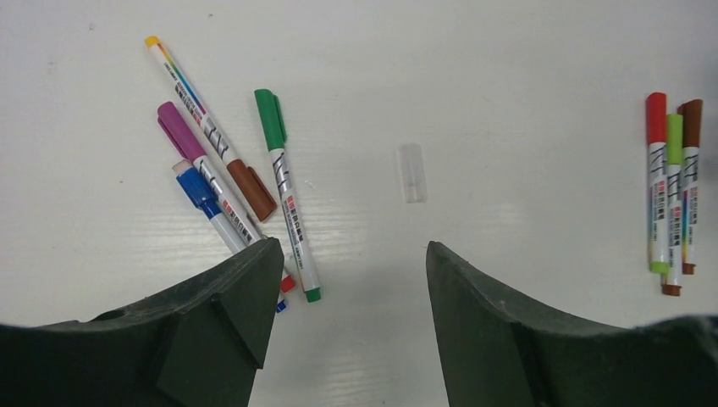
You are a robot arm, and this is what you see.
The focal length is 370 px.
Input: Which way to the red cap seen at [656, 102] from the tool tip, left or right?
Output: Right
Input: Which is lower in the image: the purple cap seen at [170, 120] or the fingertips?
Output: The fingertips
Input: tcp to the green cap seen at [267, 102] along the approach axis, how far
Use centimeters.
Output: 12.1 centimeters
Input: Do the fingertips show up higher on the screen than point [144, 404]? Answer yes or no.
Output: Yes
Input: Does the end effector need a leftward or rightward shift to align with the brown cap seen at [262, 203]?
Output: Left
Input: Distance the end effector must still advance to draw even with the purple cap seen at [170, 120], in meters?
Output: 0.103 meters
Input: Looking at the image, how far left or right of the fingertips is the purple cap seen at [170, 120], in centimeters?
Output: 11.7 centimeters left
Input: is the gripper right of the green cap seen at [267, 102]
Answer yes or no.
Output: Yes
